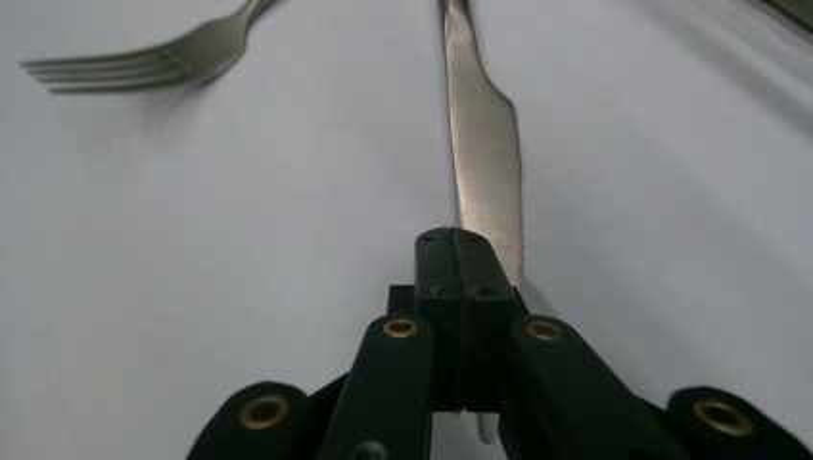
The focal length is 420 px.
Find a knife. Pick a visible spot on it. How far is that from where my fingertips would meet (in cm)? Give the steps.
Where the fingertips would meet: at (438, 254), depth ≈ 11.2 cm
Knife: at (482, 110), depth ≈ 13.0 cm
Forward = object depth − fingertip depth = 13.0 − 11.2 = 1.8 cm
Right of the fingertips ≈ 1.5 cm
Down from the fingertips ≈ -4.4 cm
Distance = √(forward² + right² + down²) = √(1.8² + 1.5² + (-4.4)²) = 5.0 cm
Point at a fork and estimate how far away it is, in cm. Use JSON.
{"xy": [186, 62], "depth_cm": 13.9}
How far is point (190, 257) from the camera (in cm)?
11.9
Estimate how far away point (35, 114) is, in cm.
14.2
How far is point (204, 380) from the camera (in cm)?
10.7
